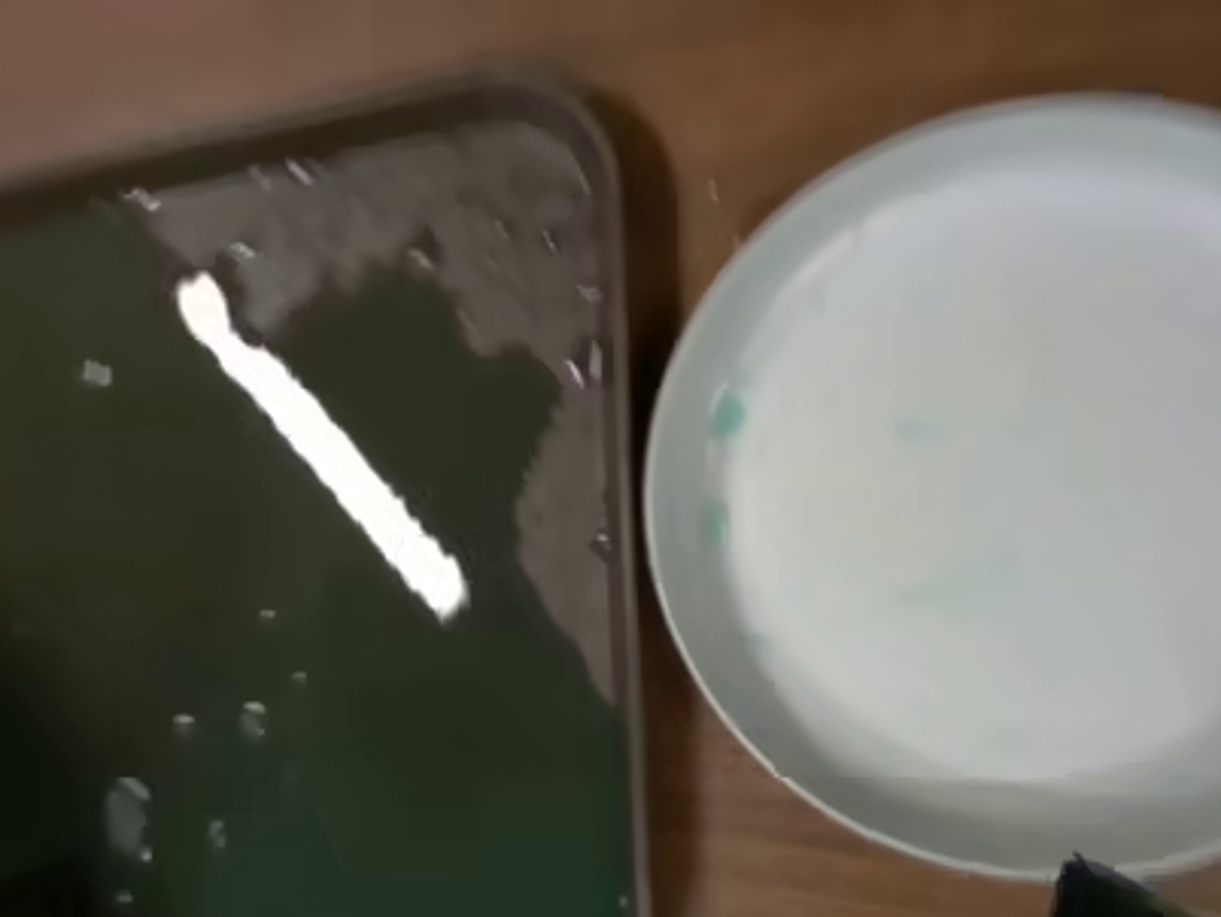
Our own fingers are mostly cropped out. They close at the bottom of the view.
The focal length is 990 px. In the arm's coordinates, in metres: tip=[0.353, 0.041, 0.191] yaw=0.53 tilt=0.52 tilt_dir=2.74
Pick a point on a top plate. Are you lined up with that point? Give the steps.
Top plate: at (1094, 484)
Going straight down, the gripper lands at: (797, 656)
Error right in the image: about 0.076 m
Error up in the image: about 0.048 m
Image right, in the arm's axes = (cos(yaw), sin(yaw)) = (cos(0.53), sin(0.53)) = (0.863, 0.506)
Image up, in the arm's axes = (-sin(yaw), cos(yaw)) = (-0.506, 0.863)
Move = error right * image right + error up * image up = 0.076 * (0.863, 0.506) + 0.048 * (-0.506, 0.863) = (0.041, 0.080) m
Target = tip + move = (0.353, 0.041) + (0.041, 0.080) = (0.394, 0.121) m
Distance to move = sqrt(0.041^2 + 0.080^2) = 0.090 m
Lined up (within 0.02 m)? 0.090 >= 0.02, so no
